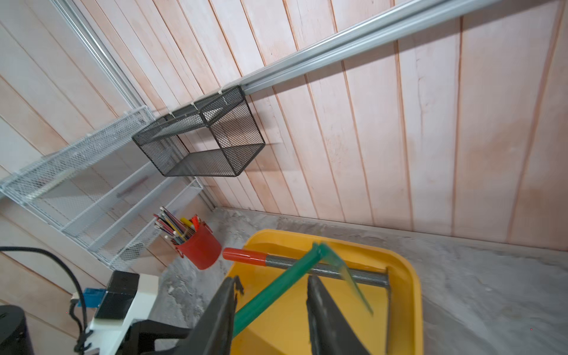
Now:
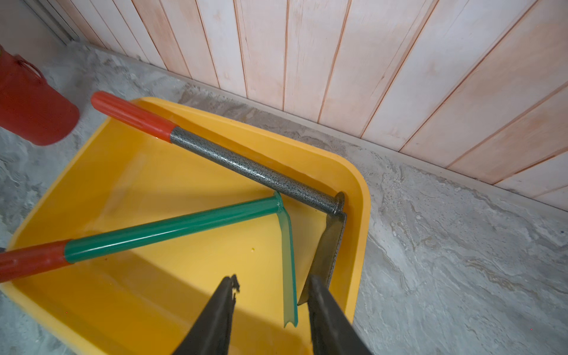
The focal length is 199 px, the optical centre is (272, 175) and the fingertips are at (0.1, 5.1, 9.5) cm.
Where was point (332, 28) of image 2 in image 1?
[358, 172]
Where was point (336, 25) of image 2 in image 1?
[360, 171]
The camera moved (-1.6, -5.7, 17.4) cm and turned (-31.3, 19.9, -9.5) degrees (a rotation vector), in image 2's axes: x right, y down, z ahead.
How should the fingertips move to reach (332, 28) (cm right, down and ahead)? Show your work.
In image 1: (358, 172)
Lens distortion: small, but non-square pixels can throw off triangulation
Estimated depth ≈ 23.9 cm
Right of the camera ≈ 7.2 cm
Down from the camera ≈ -16.5 cm
From the fingertips = (right, down, depth) − fingertips = (7.2, -16.5, 23.9) − (0.1, 5.1, 9.5) = (7.1, -21.6, 14.4) cm
Is that point where the fingertips would close? no
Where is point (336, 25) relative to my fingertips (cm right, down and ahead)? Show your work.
In image 1: (360, 171)
Lens distortion: small, but non-square pixels can throw off triangulation
Estimated depth ≈ 23.5 cm
Right of the camera ≈ 7.6 cm
Down from the camera ≈ -16.5 cm
From the fingertips = (right, down, depth) − fingertips = (7.6, -16.5, 23.5) − (0.1, 5.1, 9.5) = (7.5, -21.6, 14.0) cm
Is that point where the fingertips would close? no
